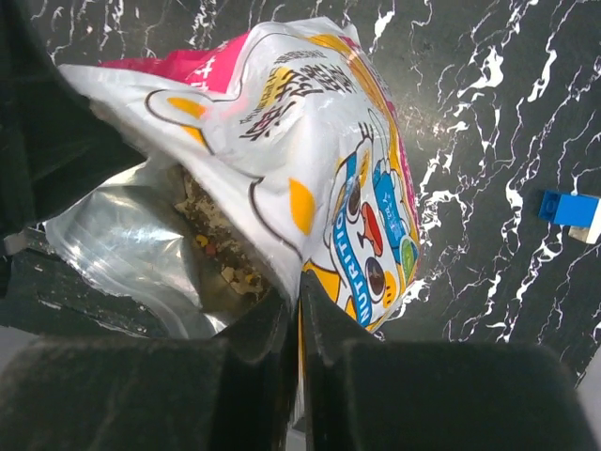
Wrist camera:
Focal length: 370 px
| lateral correction for the small blue block | right 0.27 meters |
| the foil offset from gripper (L/R) | left 0.09 meters |
| TCP to the silvery printed pouch along tool axis | 0.03 meters |
| jaw tips to the small blue block forward along the approach axis | 0.18 meters |
